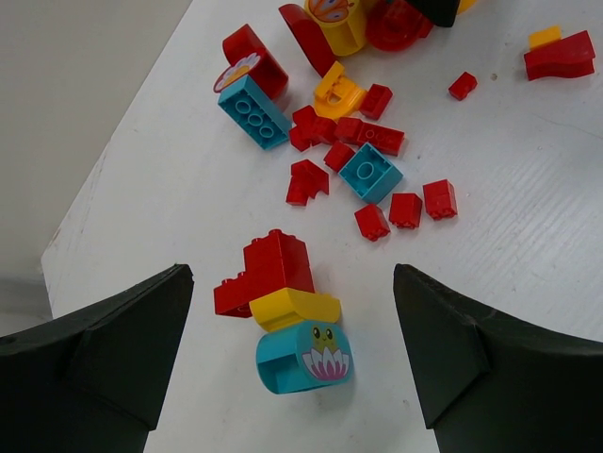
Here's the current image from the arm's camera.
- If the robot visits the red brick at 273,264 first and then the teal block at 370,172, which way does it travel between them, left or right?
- Right
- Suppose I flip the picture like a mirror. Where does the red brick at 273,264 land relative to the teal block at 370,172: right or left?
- Right
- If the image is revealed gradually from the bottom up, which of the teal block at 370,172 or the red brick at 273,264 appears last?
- The teal block
